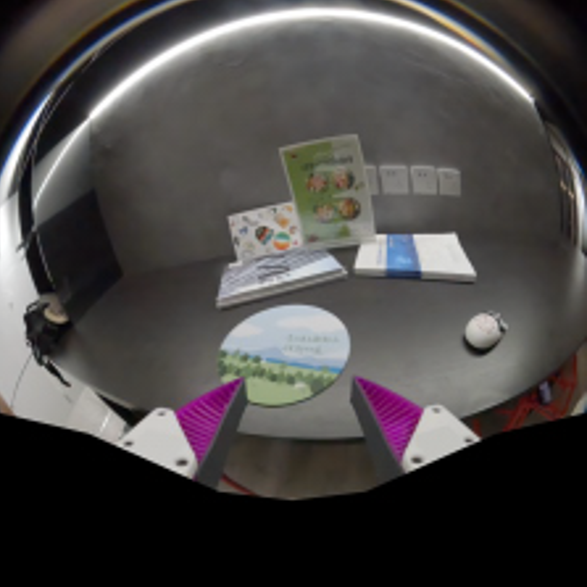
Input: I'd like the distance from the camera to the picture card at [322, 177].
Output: 21.8 inches.
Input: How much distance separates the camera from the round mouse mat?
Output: 14.7 inches.
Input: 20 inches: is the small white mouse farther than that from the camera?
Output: No.
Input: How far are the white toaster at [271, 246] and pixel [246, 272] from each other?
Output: I'd need a view that shows the white toaster, and this one doesn't.
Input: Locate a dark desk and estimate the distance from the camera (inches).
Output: [156, 319], 20.4 inches
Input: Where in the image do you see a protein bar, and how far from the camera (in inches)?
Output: This image doesn't seem to have a protein bar in it.
